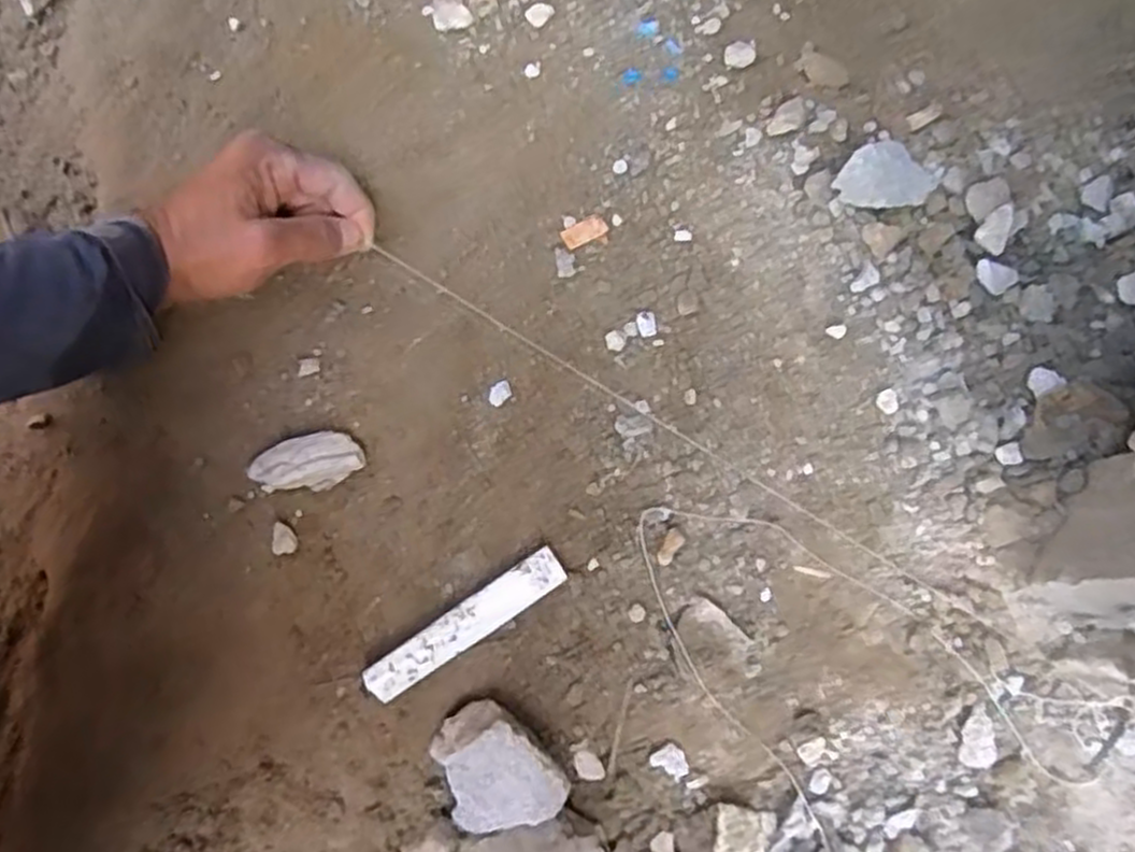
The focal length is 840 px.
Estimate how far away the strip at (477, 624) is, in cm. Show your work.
Endpoints: (368, 692), (559, 561)
Real size ≈ 11.9 cm
Apparent size = √((559 − 368)² + (692 − 561)²) = 232 px
Distance from the camera = focal length × real size / apparent size = 840 × 11.9 / 232 = 43.1 cm
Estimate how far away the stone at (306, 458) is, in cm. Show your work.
Endpoints: (248, 478), (363, 449)
Real size ≈ 6.4 cm
Apparent size = √((363 − 248)² + (478 − 449)²) = 119 px
Distance from the camera = focal length × real size / apparent size = 840 × 6.4 / 119 = 45.2 cm
